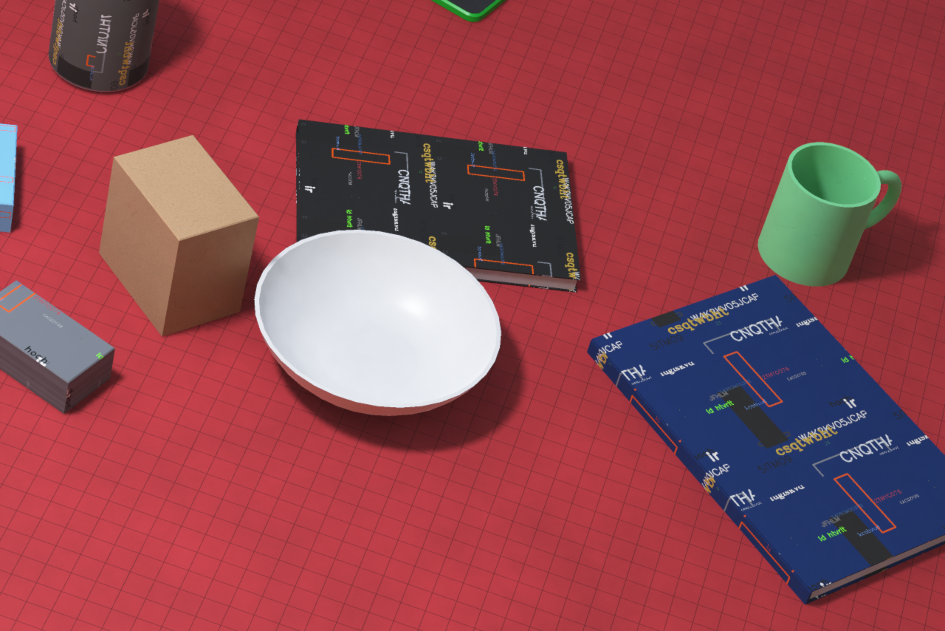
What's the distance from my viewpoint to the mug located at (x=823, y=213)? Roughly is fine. It's 2.0 m away.
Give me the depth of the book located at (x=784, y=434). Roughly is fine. About 1.9 m from the camera.
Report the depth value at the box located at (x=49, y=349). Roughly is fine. That's 1.8 m.
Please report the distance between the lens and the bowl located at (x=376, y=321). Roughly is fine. The bowl located at (x=376, y=321) sits about 1.9 m away.
